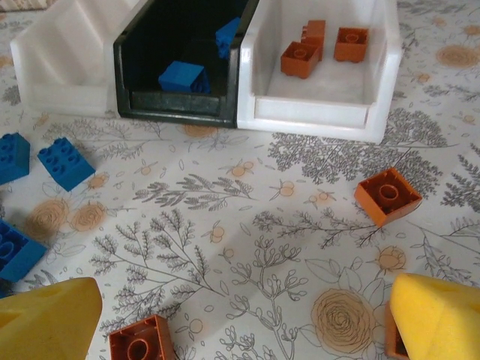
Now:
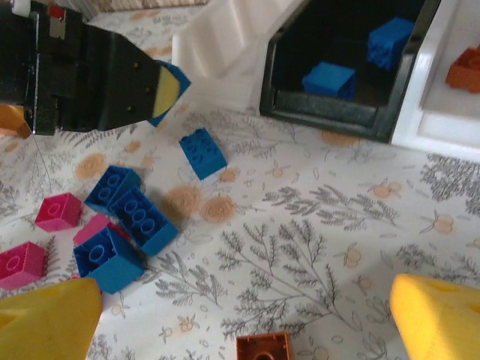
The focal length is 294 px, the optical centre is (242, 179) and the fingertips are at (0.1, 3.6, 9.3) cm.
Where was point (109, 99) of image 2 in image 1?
out of view
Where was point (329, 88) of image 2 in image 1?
[182, 84]
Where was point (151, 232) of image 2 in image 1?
[9, 256]
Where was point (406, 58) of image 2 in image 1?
[232, 52]
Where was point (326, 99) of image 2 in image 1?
[177, 94]
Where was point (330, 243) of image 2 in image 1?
[197, 225]
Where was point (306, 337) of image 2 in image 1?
[182, 314]
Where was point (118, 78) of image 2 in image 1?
out of view
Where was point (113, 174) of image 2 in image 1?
out of view
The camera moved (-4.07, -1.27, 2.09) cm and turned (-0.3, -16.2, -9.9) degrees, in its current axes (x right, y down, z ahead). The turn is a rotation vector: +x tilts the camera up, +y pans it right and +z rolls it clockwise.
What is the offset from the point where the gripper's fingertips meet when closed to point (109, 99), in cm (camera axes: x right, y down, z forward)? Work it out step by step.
Same point in image 1: out of view, so can't triangulate
Depth by eye ≈ 17.8 cm
Right of the camera = (x - centre x) * depth / focal length = (109 - 242) * 17.8 / 294 = -8.1 cm
Down from the camera = (y - centre y) * depth / focal length = (99 - 179) * 17.8 / 294 = -4.8 cm
Offset = (right, down, depth) - fingertips = (-8.1, -4.8, 17.8) - (0.1, 3.6, 9.3) = (-8.2, -8.4, 8.5) cm
Would the fingertips close on that exact spot? no
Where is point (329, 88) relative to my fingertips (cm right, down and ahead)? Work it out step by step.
Same point in image 1: (182, 84)
Lens distortion: small
Corrected for the turn = (182, 84) rotated by (0.3, 16.2, 9.9) degrees = (283, 82)
Disparity in x = 283 - 329 = -46 px
Pixels from centre = 283 - 242 = 41 px
Depth = (focal length * move right - pixels from centre * move ahead) / disparity = (294 * (-4.07) - 41 * 2.09) / (-46) = (-1196.58 - 85.69) / (-46) = -1282.27 / (-46) = 27.9 cm
Right of the camera ≈ 8.4 cm
Down from the camera ≈ -8.8 cm
Offset = (right, down, depth) - fingertips = (8.4, -8.8, 27.9) - (0.1, 3.6, 9.3) = (8.3, -12.4, 18.6) cm
Would the fingertips close on that exact spot? no
